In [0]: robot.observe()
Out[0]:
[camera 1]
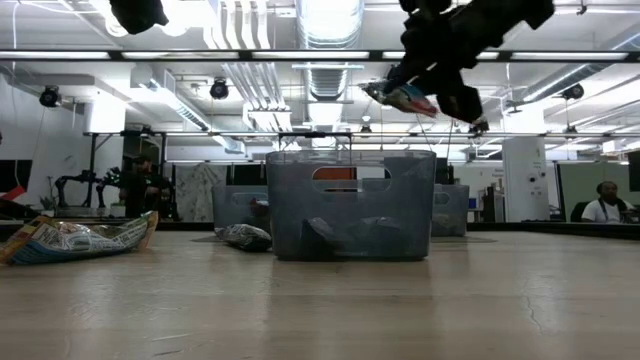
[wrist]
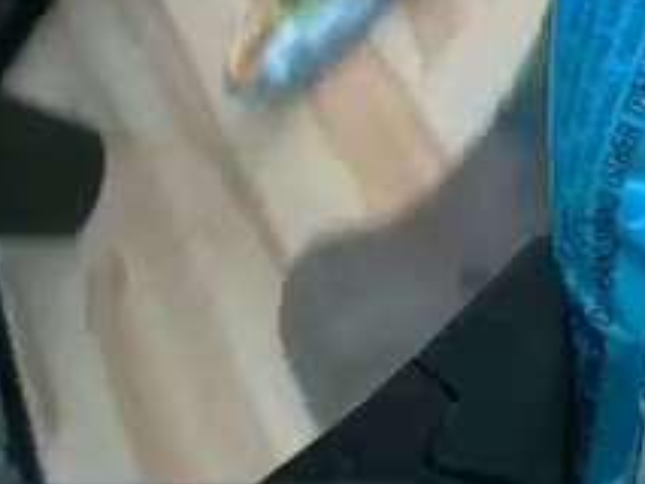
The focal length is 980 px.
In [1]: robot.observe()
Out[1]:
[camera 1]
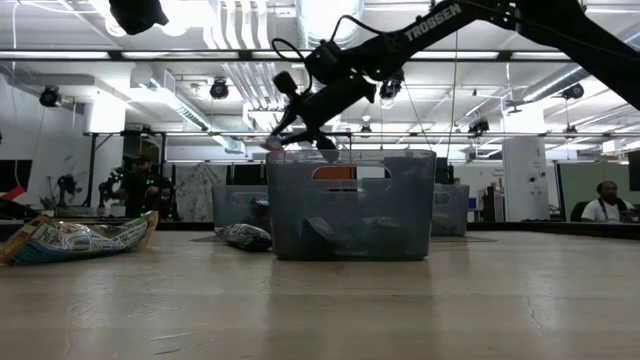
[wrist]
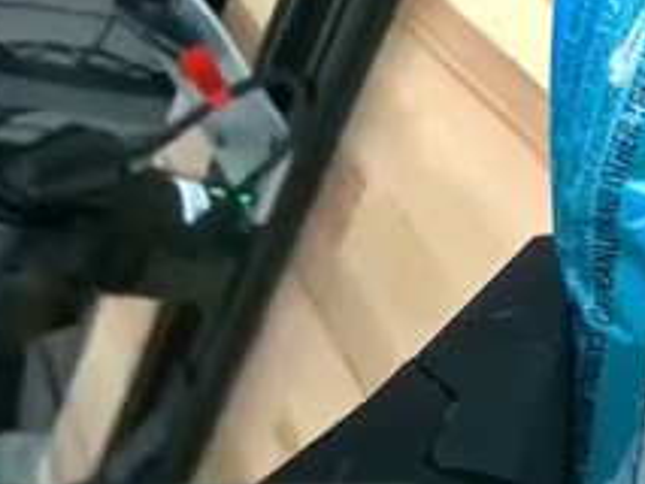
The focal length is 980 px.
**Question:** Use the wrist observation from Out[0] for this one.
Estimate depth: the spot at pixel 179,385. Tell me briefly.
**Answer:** The spot at pixel 179,385 sits about 46.1 centimeters away.

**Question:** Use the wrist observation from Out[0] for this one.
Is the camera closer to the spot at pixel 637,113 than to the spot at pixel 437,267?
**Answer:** Yes.

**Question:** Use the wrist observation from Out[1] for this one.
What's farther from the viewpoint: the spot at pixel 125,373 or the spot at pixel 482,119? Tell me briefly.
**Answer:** That's the spot at pixel 125,373.

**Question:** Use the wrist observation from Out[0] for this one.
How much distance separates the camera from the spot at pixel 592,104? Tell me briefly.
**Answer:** The camera is 8.3 centimeters from the spot at pixel 592,104.

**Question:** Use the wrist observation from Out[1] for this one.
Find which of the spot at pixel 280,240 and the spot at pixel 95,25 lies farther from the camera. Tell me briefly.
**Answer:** Looks like the spot at pixel 95,25.

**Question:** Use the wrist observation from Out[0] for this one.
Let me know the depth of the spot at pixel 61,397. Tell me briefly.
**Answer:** I'd say 53.2 centimeters.

